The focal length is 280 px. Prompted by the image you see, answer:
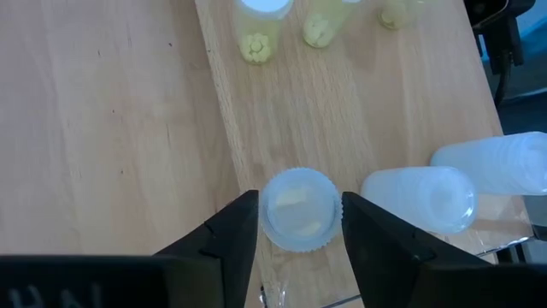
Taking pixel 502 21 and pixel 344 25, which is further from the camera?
pixel 502 21

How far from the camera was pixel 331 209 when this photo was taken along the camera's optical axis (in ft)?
0.340

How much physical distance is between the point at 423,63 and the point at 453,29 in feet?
0.124

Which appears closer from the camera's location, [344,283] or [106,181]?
[344,283]

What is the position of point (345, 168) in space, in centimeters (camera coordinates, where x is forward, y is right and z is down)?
(18.7, 4.7, 0.9)

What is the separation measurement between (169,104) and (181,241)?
176mm

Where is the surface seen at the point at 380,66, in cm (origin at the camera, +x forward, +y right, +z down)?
(19.6, 7.4, -6.4)

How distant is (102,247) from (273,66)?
0.592 feet

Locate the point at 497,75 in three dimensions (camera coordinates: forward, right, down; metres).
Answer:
(0.235, 0.189, -0.069)

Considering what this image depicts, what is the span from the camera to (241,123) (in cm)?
18.1

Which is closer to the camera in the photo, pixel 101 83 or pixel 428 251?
pixel 428 251

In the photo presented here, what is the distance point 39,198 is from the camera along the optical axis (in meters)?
0.200

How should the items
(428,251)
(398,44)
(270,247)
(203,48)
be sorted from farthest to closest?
1. (203,48)
2. (398,44)
3. (270,247)
4. (428,251)

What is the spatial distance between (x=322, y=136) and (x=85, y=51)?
0.194 meters

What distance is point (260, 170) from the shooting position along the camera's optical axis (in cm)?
17.9

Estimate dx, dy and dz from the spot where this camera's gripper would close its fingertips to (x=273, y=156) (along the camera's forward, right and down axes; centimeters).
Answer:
(7.2, -1.2, -1.9)

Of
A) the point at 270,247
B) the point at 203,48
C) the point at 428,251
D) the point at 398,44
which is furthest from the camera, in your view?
the point at 203,48

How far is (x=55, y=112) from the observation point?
0.676 feet

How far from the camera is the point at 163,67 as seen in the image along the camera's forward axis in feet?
0.722

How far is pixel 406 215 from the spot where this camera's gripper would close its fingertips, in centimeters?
6.4

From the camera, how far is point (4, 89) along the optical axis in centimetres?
20.3

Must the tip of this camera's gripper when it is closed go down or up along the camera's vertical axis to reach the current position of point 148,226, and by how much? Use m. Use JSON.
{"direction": "down", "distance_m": 0.034}

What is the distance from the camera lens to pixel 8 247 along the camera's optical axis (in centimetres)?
19.4

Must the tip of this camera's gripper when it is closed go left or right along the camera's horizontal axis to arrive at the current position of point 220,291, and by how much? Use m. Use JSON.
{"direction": "left", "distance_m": 0.022}

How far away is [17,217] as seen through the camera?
0.197 m

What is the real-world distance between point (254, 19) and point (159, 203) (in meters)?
0.151

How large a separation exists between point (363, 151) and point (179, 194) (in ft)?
0.461
